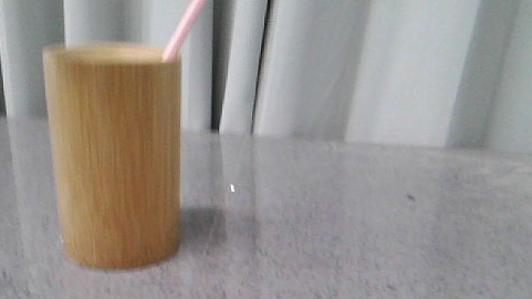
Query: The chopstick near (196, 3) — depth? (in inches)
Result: Somewhere near 13.2in.
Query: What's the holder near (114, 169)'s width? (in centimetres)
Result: 7.8cm wide.
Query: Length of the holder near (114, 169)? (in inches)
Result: 5.9in, roughly.
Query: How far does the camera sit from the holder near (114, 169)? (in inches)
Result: Roughly 12.6in from the viewpoint.
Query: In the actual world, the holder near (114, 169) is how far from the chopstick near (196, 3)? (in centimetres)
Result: About 11.4cm apart.
